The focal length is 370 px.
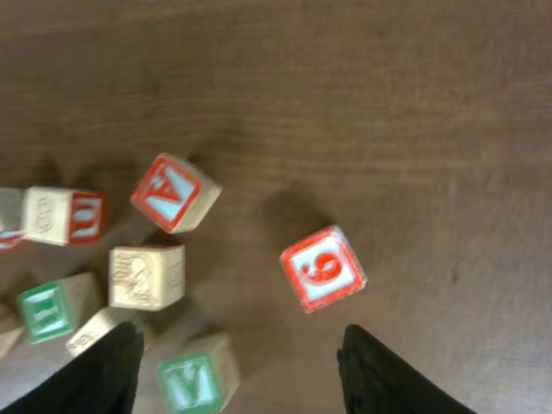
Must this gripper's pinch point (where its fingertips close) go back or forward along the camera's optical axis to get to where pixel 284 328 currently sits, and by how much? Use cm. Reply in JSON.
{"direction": "forward", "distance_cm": 11.2}

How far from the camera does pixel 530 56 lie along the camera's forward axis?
19.0 cm

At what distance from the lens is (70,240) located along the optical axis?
200 millimetres

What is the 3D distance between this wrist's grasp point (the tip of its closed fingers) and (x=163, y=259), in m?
0.107

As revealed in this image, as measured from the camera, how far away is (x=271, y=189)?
0.209 meters

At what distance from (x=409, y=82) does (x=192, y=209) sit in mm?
129

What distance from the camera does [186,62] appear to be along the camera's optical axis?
0.718 ft

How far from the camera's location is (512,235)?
189mm

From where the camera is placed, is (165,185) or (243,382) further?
(243,382)

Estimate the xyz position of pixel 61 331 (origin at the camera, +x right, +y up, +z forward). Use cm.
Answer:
(-12.0, -7.0, 19.6)

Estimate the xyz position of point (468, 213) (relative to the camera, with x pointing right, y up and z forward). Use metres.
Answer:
(0.094, -0.003, 0.193)

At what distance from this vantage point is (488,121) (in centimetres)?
19.2

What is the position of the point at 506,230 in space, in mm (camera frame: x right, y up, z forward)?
(110, -11, 190)

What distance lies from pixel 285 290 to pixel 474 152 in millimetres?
118

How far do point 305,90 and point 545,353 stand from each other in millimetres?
173

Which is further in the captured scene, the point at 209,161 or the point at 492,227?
the point at 209,161

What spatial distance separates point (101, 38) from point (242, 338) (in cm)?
20.6

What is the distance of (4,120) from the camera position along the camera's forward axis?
0.241 m

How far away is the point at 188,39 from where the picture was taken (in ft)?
0.718

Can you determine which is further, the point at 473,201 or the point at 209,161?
the point at 209,161

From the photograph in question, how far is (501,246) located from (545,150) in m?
0.050

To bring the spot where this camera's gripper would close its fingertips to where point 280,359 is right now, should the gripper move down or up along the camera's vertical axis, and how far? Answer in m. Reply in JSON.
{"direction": "down", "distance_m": 0.049}

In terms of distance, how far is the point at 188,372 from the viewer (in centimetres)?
18.3

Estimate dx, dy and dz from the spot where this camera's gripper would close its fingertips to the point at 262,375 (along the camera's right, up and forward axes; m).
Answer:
(0.002, -0.059, 0.113)

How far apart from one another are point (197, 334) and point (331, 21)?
19.1 cm
